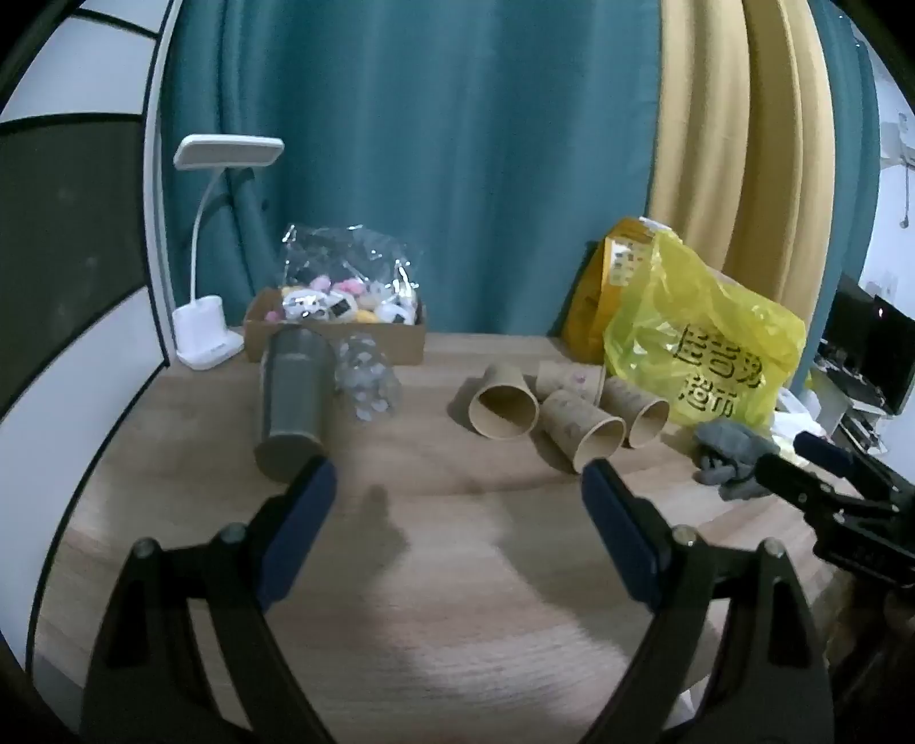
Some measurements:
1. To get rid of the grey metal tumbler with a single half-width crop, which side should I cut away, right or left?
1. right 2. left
2. left
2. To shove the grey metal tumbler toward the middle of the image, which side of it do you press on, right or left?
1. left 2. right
1. left
